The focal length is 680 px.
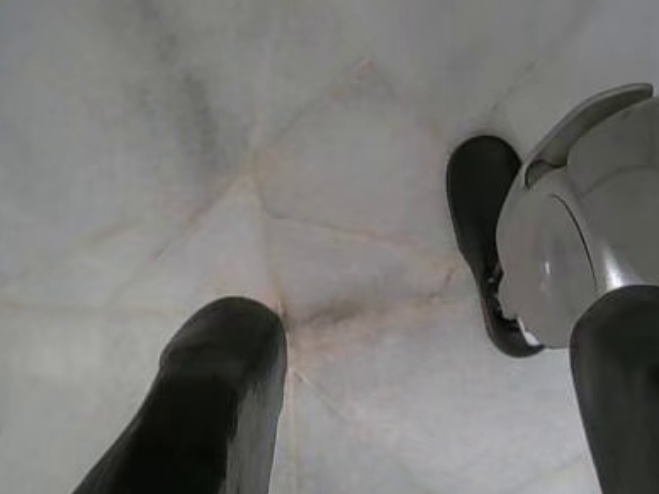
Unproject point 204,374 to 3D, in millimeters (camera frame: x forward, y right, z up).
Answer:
(78, -14, -15)

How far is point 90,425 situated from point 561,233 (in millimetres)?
539

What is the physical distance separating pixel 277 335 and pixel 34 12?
1.936 feet

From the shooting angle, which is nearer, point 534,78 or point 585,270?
point 585,270

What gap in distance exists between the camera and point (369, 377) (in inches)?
24.20

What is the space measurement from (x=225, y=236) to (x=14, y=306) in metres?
0.213

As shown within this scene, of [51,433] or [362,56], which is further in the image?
[51,433]

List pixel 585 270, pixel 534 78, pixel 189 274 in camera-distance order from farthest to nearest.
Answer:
pixel 189 274, pixel 534 78, pixel 585 270

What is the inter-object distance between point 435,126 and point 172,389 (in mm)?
523

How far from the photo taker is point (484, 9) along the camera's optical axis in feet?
1.825

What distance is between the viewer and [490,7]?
0.555 m

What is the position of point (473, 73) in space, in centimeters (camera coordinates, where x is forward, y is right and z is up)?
(56.4, 11.8, 14.1)

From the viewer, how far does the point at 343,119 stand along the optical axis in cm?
58.3

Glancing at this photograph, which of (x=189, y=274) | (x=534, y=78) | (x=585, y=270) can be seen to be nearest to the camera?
(x=585, y=270)

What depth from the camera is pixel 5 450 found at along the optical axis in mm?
676

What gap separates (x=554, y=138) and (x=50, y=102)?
441 mm

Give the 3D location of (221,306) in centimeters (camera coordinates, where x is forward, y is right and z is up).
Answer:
(9.8, -1.5, -0.9)

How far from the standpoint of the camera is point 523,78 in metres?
0.561

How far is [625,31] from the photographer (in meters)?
0.547

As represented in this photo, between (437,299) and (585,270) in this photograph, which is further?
(437,299)

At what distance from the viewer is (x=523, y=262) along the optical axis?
1.213ft

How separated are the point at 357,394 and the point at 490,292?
6.14 inches

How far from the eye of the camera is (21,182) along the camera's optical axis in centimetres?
62.4
